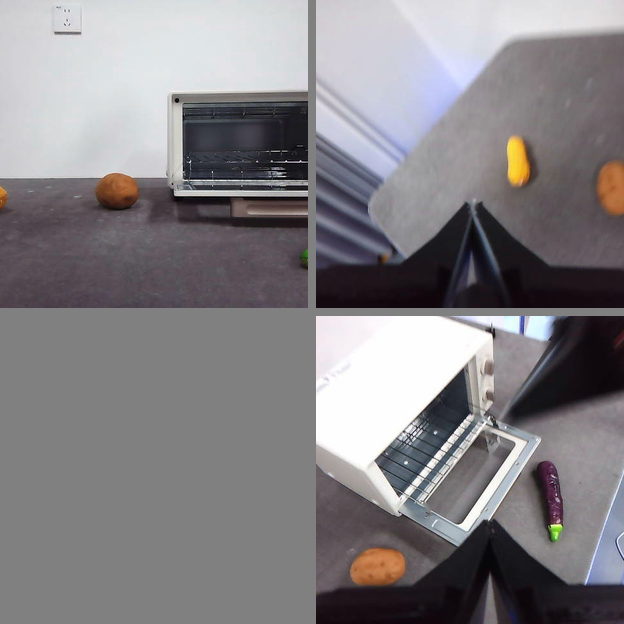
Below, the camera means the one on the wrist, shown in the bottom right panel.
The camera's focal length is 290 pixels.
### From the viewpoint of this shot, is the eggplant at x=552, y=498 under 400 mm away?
no

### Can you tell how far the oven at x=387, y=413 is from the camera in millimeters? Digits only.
478

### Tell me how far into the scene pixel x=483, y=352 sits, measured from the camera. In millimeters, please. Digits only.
565

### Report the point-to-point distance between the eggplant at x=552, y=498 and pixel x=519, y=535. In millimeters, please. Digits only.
96

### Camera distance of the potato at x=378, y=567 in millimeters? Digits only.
509

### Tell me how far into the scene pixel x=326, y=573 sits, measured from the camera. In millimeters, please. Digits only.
562

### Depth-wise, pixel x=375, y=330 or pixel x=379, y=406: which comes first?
pixel x=379, y=406

